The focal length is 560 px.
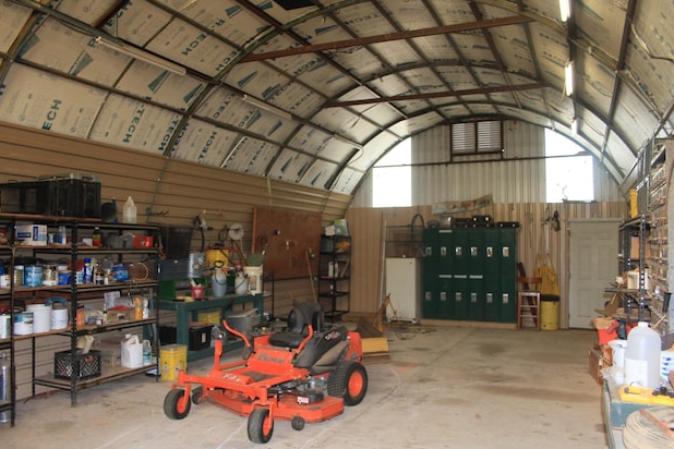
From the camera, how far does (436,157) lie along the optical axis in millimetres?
11879

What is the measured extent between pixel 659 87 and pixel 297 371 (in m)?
3.99

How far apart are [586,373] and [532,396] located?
1.47 meters

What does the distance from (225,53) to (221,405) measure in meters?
4.13

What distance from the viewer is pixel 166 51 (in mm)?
6260

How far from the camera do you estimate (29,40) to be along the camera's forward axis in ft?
16.9

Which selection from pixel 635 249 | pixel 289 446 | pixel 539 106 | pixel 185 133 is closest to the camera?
pixel 289 446

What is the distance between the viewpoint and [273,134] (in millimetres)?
8950

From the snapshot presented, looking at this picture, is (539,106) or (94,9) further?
(539,106)

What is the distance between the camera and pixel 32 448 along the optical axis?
430cm

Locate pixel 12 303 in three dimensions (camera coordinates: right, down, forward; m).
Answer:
(-2.81, 0.68, 4.83)

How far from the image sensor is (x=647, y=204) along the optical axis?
16.5 ft

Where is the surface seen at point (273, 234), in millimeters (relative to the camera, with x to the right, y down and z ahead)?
(-1093, 178, 9585)

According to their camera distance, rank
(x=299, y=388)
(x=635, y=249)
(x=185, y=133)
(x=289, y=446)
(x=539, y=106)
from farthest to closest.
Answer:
(x=539, y=106) > (x=185, y=133) > (x=635, y=249) > (x=299, y=388) > (x=289, y=446)

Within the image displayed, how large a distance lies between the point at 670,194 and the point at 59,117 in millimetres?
5617

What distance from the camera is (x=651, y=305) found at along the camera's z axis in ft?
16.0

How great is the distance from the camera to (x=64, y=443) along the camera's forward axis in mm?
4417

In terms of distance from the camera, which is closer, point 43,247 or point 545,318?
point 43,247

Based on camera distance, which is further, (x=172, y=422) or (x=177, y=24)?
(x=177, y=24)

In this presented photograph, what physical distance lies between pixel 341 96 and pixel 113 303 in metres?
4.87

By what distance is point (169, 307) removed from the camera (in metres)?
6.94

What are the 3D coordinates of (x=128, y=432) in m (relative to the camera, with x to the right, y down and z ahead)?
(-1.75, 1.74, 4.67)

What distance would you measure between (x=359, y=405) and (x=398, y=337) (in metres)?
4.18
